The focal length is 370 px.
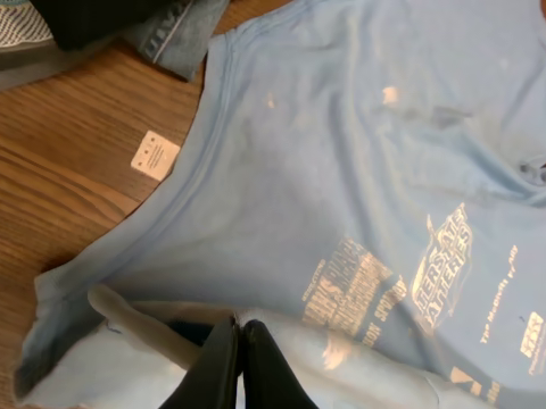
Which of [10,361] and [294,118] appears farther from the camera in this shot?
[294,118]

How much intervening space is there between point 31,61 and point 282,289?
0.212 meters

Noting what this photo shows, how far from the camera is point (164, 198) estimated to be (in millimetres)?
233

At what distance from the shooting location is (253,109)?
10.20 inches

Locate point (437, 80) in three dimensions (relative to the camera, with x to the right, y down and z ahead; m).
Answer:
(0.141, -0.108, 0.331)

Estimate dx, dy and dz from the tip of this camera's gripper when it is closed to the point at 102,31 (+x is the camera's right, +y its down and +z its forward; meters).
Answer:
(-0.071, -0.115, 0.071)

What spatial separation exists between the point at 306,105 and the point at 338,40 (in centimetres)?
6.0

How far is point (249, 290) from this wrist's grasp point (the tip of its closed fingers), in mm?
164

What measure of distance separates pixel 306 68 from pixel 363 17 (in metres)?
0.071

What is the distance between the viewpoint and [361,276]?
0.295 metres

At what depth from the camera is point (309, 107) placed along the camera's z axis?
0.912ft

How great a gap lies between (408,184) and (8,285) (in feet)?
0.966

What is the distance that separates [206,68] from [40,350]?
0.661 ft

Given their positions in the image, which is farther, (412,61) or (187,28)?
(412,61)

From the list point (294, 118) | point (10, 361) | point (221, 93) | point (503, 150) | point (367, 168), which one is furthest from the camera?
point (503, 150)

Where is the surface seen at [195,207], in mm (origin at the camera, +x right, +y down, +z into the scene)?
(-52, 2, 241)

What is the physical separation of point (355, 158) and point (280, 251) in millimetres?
95

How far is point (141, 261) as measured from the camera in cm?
22.7

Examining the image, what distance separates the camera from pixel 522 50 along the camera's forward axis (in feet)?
1.234

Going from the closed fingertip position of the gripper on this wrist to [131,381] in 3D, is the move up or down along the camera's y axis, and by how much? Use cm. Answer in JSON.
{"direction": "down", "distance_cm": 7.1}

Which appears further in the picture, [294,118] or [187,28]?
[294,118]

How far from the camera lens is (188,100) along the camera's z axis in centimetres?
24.0

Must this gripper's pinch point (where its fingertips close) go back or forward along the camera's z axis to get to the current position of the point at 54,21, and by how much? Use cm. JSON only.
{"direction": "forward", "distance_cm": 5.2}

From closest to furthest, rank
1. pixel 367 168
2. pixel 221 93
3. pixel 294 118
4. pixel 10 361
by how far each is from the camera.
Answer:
pixel 10 361, pixel 221 93, pixel 294 118, pixel 367 168

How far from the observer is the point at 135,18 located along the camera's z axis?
0.181 metres

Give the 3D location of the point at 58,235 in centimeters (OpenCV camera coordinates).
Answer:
(-12.6, 1.8, 20.7)

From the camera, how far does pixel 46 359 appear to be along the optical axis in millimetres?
201
